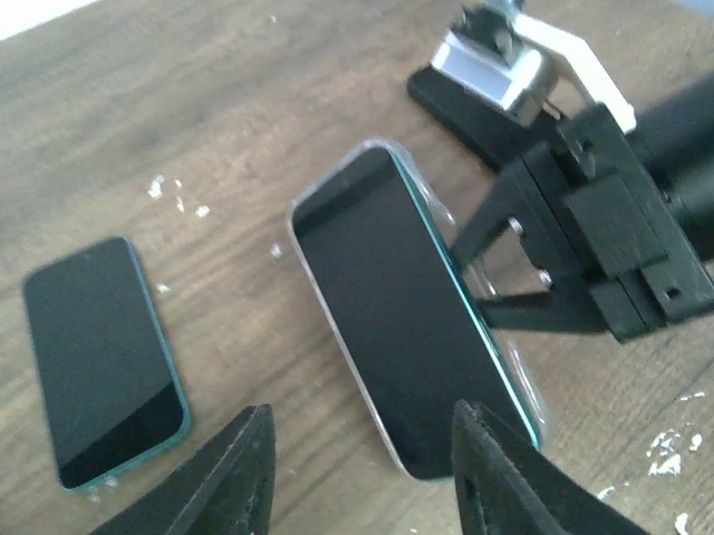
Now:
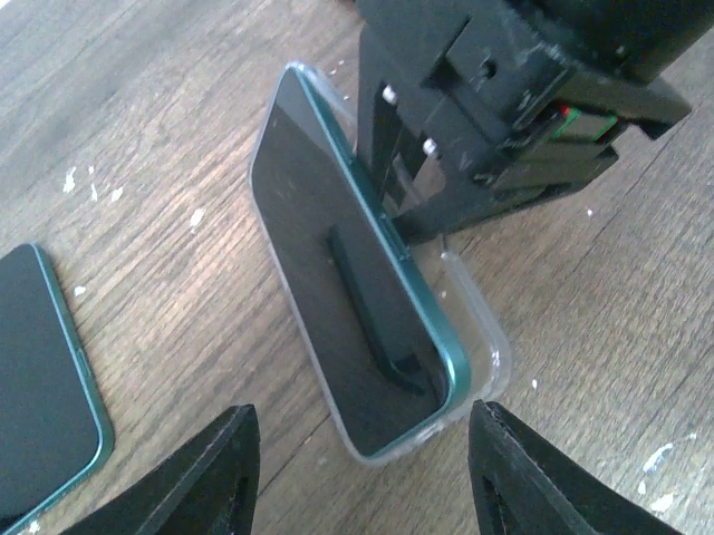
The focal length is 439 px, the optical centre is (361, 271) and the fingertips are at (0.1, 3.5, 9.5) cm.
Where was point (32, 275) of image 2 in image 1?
[123, 266]
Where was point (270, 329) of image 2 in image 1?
[336, 355]
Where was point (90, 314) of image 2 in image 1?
[173, 311]
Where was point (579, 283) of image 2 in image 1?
[567, 368]
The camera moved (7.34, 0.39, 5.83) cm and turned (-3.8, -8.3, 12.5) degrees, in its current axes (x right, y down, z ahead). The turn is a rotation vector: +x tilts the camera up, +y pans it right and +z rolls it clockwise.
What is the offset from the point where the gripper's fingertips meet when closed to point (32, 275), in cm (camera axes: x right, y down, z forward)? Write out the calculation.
Match in image 1: (123, 266)
Lens distortion: small
Without the rotation = (123, 266) rotated by (3.8, 8.3, -12.5) degrees = (201, 280)
Shift in x = 201 − 32 = 169 px
Pixels from centre = 201 − 361 = -160 px
Depth = (focal length × move right − pixels from centre × move ahead) / shift = (439 × 7.34 − (-160) × 5.83) / 169 = (3222.26 − (-932.8)) / 169 = 4155.06 / 169 = 24.6 cm
Right of the camera ≈ -18.7 cm
Down from the camera ≈ 0.3 cm
From the fingertips = (right, down, depth) − fingertips = (-18.7, 0.3, 24.6) − (0.1, 3.5, 9.5) = (-18.8, -3.2, 15.1) cm
Between the fingers? no
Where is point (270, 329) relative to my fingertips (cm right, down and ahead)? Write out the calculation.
Match in image 1: (336, 355)
Lens distortion: small
Without the rotation = (336, 355) rotated by (3.8, 8.3, -12.5) degrees = (415, 322)
Shift in x = 415 − 270 = 145 px
Pixels from centre = 415 − 361 = 54 px
Depth = (focal length × move right − pixels from centre × move ahead) / shift = (439 × 7.34 − 54 × 5.83) / 145 = (3222.26 − 314.82) / 145 = 2907.44 / 145 = 20.1 cm
Right of the camera = (x − centre x) × depth / focal length = (270 − 361) × 20.1 / 439 = -4.2 cm
Down from the camera = (y − centre y) × depth / focal length = (329 − 271) × 20.1 / 439 = 2.7 cm
From the fingertips = (right, down, depth) − fingertips = (-4.2, 2.7, 20.1) − (0.1, 3.5, 9.5) = (-4.3, -0.8, 10.6) cm
Between the fingers? no
